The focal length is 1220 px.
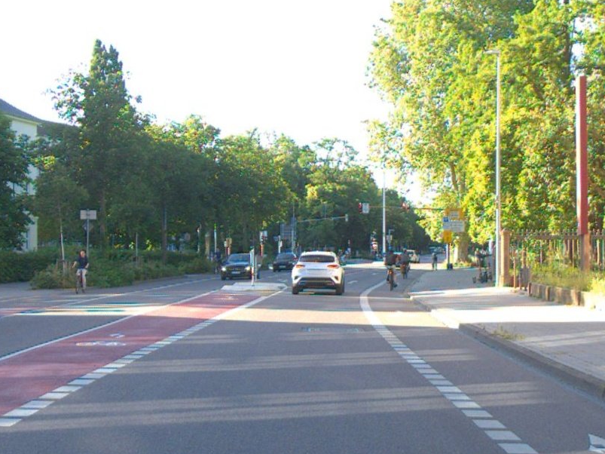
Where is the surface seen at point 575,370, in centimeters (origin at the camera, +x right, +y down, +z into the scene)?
(341, 170, 1519)

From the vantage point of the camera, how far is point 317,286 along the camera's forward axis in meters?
43.0

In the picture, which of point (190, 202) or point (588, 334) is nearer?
point (588, 334)

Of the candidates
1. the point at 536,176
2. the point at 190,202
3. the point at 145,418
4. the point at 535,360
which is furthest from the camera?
the point at 190,202

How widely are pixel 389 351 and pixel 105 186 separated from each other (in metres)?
42.6

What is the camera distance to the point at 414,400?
42.8 ft

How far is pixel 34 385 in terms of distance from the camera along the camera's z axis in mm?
13786

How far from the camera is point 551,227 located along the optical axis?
46.5 metres

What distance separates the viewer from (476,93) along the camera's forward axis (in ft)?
180

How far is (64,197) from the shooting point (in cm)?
5424

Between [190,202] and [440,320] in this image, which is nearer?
[440,320]

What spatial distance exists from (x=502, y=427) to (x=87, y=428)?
3705 mm

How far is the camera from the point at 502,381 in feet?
49.2

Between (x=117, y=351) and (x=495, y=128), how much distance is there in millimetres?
32220

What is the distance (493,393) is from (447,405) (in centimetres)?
133

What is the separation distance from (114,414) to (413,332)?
12.6 metres

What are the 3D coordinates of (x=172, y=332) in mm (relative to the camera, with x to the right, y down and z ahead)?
(-2486, 1922, 23115)

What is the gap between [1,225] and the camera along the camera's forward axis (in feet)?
213

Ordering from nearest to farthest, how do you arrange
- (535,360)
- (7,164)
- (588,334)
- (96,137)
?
(535,360)
(588,334)
(96,137)
(7,164)

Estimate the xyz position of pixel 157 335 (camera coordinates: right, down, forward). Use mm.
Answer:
(-2654, 1893, 22191)

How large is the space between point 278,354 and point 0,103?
55.2m

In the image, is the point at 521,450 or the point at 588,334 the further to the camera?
the point at 588,334

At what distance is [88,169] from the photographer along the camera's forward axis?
59242 mm
